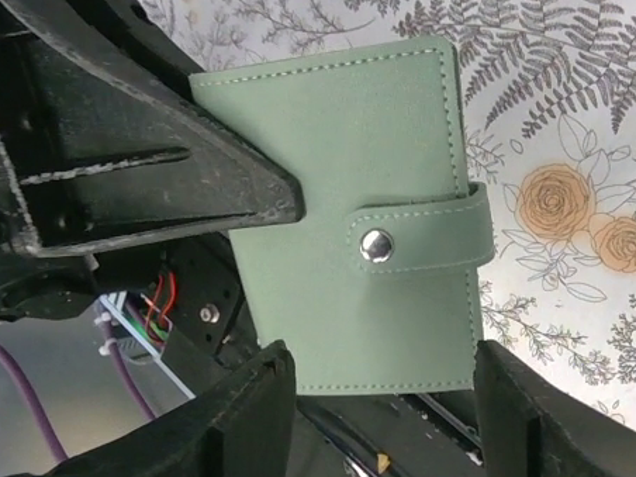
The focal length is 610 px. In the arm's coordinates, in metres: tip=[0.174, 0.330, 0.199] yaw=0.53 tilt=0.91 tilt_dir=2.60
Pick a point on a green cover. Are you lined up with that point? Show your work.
Green cover: at (349, 114)
Going straight down, the gripper lands at: (452, 329)
Offset right in the picture ≈ -0.019 m
Offset up in the picture ≈ 0.061 m
Picture right, in the arm's axes = (cos(yaw), sin(yaw)) = (cos(0.53), sin(0.53)) = (0.863, 0.506)
Picture up, in the arm's axes = (-sin(yaw), cos(yaw)) = (-0.506, 0.863)
Move = offset right × picture right + offset up × picture up = -0.019 × (0.863, 0.506) + 0.061 × (-0.506, 0.863) = (-0.047, 0.043) m
New position = tip + move = (0.174, 0.330) + (-0.047, 0.043) = (0.127, 0.373) m
Distance to move = √((-0.047)² + 0.043²) = 0.064 m
Lined up (within 0.02 m)? 0.064 ≥ 0.02, so no
